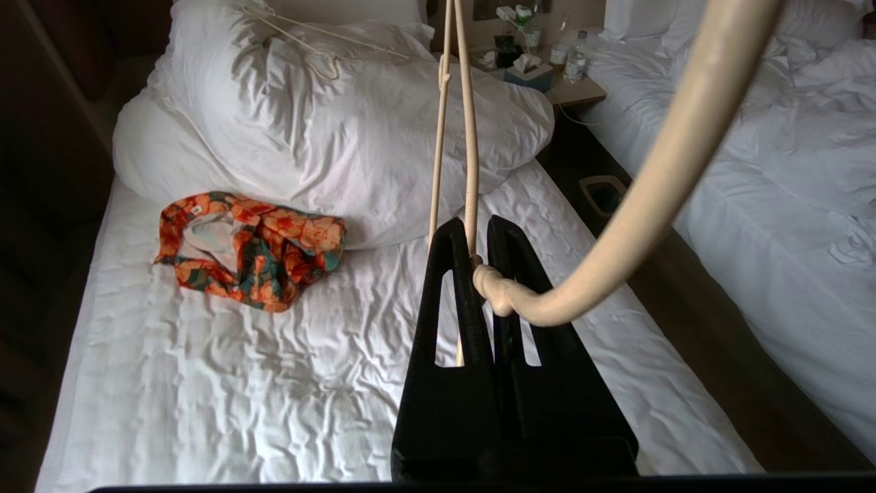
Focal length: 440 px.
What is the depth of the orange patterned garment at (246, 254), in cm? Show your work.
True span ≈ 22.3 cm
Opposite edges: (236, 300), (259, 202)
Span in the image = sqrt((259 - 236)^2 + (300 - 202)^2) = 101 px
Distance = focal length * true span / span in the image = 440 * 22.3 / 101 = 97.1 cm
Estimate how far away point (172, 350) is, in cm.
89.0
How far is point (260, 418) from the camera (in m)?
0.804
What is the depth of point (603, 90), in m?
1.749
